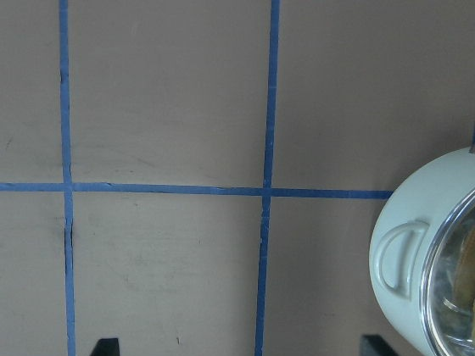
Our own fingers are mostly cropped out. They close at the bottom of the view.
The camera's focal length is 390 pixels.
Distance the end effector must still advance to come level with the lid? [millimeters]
203 mm
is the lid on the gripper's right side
yes
